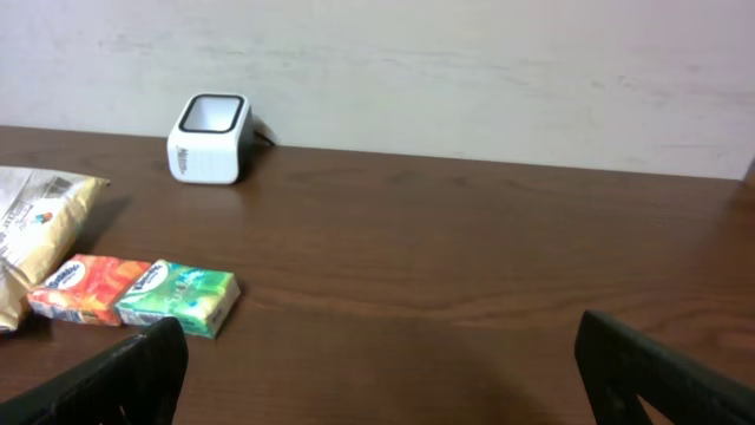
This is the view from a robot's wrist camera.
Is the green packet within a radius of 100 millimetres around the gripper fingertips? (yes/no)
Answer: no
